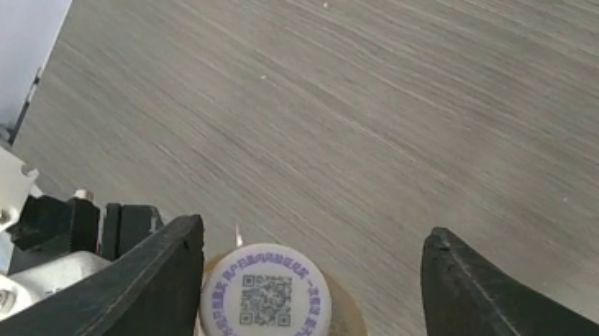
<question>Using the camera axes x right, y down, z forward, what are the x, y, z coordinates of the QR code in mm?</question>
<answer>[-13, 29, 145]</answer>
